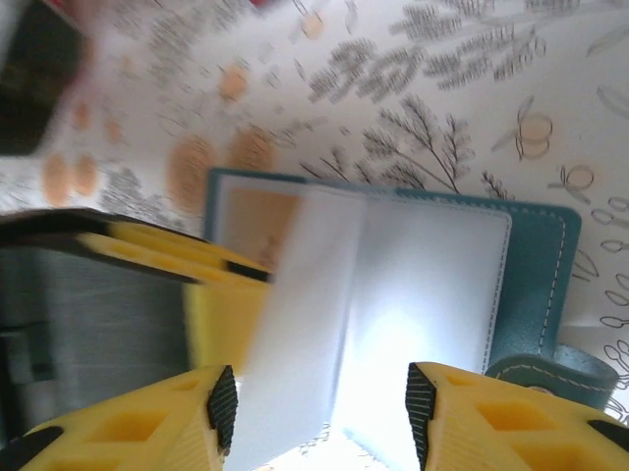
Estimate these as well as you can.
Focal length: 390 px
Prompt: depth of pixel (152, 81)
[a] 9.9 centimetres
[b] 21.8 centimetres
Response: [b]

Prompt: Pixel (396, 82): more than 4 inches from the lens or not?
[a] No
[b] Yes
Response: [b]

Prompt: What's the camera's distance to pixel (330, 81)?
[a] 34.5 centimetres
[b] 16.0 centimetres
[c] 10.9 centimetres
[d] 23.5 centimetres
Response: [b]

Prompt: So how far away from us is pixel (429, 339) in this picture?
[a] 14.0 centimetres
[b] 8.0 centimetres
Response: [a]

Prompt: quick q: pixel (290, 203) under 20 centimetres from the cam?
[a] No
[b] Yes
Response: [b]

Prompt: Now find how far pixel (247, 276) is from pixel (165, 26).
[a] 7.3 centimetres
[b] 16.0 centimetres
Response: [b]

